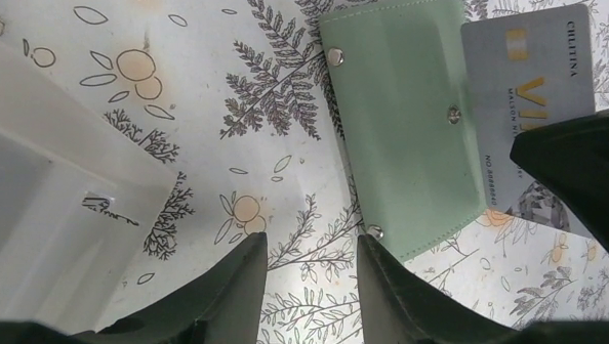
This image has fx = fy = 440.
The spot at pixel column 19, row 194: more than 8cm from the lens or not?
yes
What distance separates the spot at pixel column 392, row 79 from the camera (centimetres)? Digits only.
17.2
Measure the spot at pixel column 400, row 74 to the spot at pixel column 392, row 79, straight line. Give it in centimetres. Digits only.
0.5
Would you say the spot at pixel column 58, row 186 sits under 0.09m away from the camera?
no
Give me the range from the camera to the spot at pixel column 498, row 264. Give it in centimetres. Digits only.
24.3
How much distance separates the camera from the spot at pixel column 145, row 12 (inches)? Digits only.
5.5
